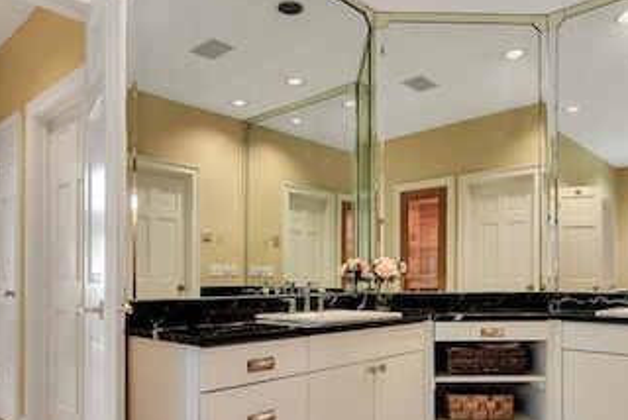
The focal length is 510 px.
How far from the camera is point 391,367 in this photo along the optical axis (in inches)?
94.1

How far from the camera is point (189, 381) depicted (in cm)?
169

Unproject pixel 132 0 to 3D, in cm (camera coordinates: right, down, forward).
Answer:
(-73, -83, 222)

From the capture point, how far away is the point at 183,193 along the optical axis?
234 centimetres

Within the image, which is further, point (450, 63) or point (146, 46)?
point (450, 63)

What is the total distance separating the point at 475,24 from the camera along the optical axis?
335 centimetres

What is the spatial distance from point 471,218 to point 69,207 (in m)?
2.48

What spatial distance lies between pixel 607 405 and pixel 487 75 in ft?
6.94

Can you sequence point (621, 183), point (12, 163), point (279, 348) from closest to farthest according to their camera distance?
1. point (279, 348)
2. point (621, 183)
3. point (12, 163)

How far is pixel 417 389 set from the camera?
2.53 metres

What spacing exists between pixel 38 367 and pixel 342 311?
1.95 meters

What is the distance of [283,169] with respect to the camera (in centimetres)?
289

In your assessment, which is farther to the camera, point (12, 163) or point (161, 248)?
point (12, 163)

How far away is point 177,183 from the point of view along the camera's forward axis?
232 centimetres

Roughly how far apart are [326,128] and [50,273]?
6.42ft

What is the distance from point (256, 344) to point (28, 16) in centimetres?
304

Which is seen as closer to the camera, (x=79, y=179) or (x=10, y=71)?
(x=79, y=179)

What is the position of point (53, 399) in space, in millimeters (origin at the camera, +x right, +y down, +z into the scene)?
(-1631, 1203, 3149)

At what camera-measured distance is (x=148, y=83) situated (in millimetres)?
2250

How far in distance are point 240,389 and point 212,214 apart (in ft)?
3.13

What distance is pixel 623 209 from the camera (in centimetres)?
290

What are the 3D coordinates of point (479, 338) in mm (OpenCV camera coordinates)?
(896, 702, 2681)

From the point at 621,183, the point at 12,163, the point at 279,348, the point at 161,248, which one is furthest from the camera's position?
the point at 12,163
